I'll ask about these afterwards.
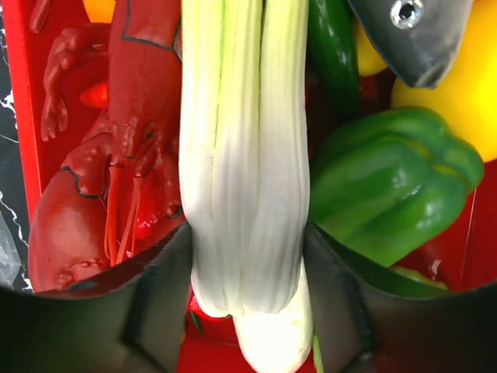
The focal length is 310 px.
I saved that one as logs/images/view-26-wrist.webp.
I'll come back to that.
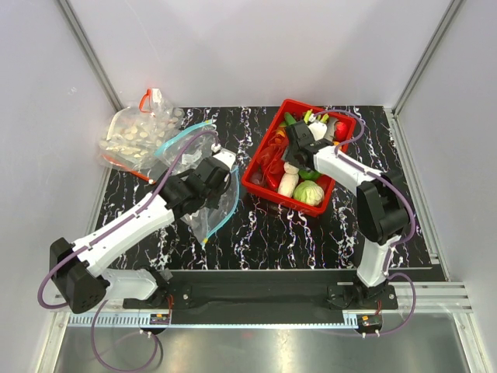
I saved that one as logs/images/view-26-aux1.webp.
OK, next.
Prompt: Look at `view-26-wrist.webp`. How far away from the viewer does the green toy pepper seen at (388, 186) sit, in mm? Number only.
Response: 119

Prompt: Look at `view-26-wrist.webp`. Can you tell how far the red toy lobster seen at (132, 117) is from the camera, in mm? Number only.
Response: 137

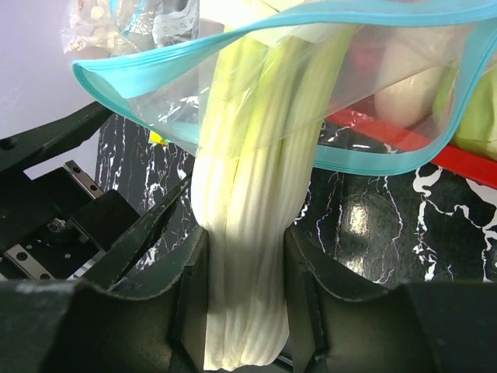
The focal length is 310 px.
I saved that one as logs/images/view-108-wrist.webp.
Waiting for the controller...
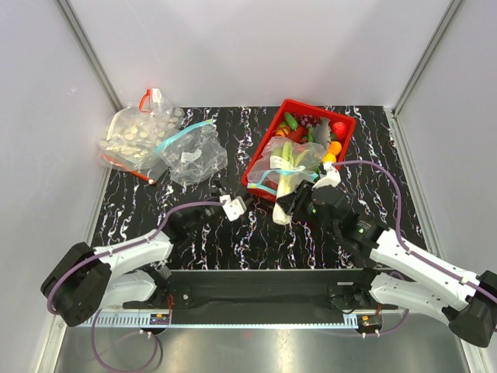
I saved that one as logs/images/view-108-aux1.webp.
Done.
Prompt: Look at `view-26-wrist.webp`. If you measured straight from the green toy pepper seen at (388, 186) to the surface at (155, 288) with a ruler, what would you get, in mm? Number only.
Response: 92

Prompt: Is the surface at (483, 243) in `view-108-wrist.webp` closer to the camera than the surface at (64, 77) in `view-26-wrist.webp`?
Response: Nope.

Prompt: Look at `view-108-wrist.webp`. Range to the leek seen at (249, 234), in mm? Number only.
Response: 119

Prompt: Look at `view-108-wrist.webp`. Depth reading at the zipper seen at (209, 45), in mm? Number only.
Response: 102

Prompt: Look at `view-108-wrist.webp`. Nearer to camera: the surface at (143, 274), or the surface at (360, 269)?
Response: surface at (143, 274)

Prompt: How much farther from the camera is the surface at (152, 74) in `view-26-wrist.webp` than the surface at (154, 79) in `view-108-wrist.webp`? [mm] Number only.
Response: 26

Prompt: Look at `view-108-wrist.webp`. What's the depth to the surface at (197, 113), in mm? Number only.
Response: 122

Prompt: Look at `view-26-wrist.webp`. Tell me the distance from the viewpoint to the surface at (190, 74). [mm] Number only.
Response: 119

